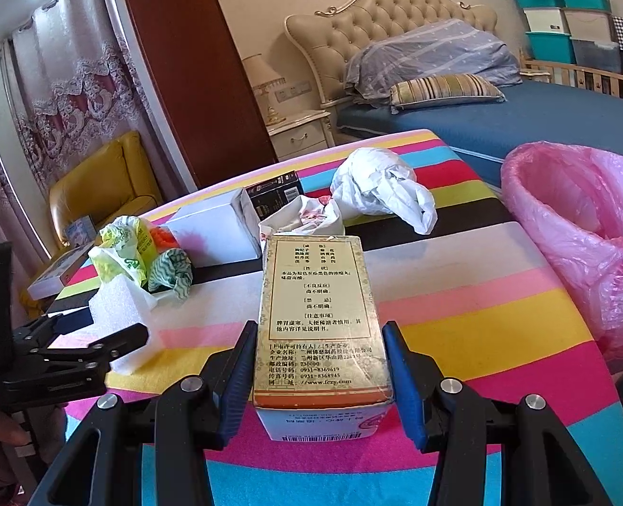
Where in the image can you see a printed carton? <321, 318>
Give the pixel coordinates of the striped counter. <485, 337>
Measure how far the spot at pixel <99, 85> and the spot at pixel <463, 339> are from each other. 224.8 centimetres
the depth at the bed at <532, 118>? 76.6 centimetres
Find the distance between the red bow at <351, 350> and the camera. Not in this picture
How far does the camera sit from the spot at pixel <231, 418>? 7.3 centimetres
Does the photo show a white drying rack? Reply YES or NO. NO
